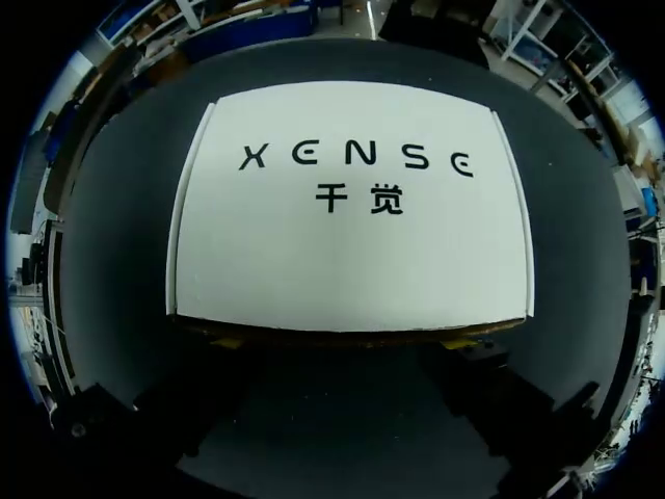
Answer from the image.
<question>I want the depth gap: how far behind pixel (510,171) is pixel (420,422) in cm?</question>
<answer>3.0</answer>
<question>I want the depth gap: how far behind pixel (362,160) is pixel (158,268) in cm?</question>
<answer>4.3</answer>
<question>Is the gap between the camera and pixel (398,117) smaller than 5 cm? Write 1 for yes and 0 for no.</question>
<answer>0</answer>
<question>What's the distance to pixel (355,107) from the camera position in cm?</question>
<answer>9.9</answer>
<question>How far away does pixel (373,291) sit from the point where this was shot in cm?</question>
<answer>8.7</answer>
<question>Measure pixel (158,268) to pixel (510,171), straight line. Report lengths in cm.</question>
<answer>26.8</answer>
